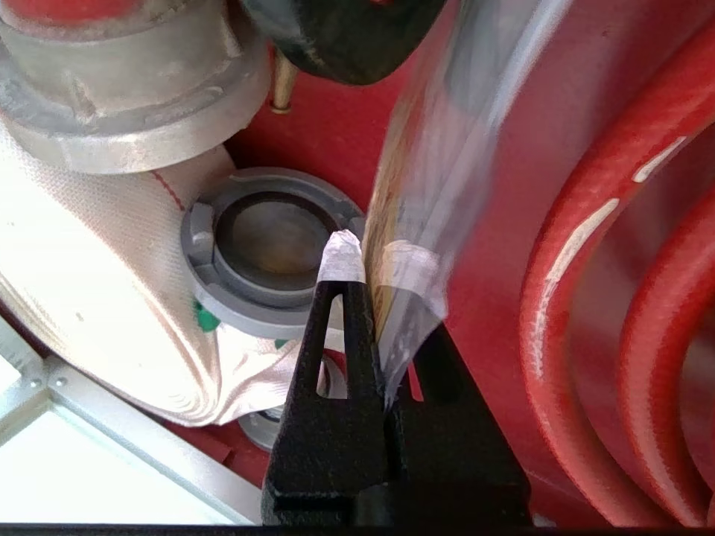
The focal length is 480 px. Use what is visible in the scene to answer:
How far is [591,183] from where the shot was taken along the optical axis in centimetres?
14.7

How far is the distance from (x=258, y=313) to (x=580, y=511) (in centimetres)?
35.6

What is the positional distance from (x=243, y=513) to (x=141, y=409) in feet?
0.433

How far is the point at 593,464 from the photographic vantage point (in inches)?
8.40

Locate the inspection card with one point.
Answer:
(427, 149)

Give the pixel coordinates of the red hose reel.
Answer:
[665, 260]

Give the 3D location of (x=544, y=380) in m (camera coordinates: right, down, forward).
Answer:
(0.073, 0.044, 0.195)

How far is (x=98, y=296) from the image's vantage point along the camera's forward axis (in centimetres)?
27.0

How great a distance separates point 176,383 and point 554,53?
0.296 m

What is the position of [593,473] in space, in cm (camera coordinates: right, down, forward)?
(10.2, 8.9, 21.5)

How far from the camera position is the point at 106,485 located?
36.8cm

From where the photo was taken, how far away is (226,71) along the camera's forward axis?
0.168m

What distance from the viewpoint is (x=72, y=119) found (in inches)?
6.03

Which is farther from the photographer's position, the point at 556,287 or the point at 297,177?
the point at 297,177

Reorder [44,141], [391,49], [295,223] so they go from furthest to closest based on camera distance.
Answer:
1. [295,223]
2. [44,141]
3. [391,49]

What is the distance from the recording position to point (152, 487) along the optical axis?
37.3 cm

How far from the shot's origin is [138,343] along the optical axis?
304mm

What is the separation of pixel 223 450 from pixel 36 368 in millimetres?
173

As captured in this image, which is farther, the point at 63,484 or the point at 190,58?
the point at 63,484

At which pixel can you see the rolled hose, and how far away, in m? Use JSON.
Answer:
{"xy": [68, 246], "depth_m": 0.231}

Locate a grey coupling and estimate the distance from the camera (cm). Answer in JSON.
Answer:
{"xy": [269, 246], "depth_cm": 25.1}
